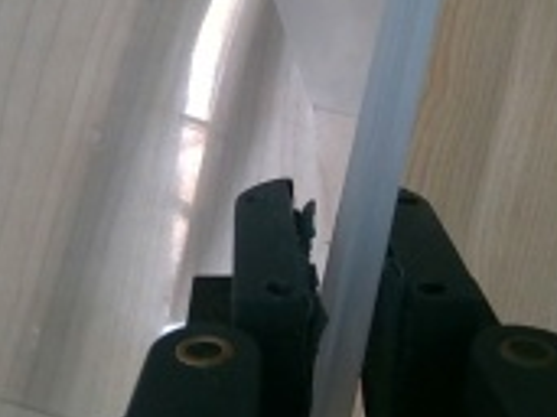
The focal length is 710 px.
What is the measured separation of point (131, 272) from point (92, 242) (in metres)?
0.013

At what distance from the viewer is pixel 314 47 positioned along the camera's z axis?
0.583 feet

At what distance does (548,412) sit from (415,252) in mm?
27

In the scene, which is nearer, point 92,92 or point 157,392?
point 157,392

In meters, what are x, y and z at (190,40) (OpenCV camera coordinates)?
(-0.023, -0.043, 0.181)

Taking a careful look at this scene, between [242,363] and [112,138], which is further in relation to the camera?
[112,138]

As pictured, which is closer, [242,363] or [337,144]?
[242,363]

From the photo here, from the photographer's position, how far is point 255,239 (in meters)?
0.091

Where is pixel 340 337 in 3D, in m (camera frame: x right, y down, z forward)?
(0.007, 0.015, 0.084)

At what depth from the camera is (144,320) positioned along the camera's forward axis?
0.576ft

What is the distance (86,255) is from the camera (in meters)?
0.178

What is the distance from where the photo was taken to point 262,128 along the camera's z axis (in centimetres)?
17.8

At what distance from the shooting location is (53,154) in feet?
0.596

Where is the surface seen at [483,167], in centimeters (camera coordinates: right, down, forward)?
(4.9, -1.0, 17.1)

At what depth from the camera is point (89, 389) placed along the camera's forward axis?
17.5 centimetres

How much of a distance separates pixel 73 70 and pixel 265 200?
4.00 inches

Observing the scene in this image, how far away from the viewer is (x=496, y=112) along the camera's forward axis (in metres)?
0.172

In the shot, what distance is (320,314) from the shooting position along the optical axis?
8.3cm

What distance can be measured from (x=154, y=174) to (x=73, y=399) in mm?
60

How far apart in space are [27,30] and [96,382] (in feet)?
0.309

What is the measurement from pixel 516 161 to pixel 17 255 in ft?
0.416
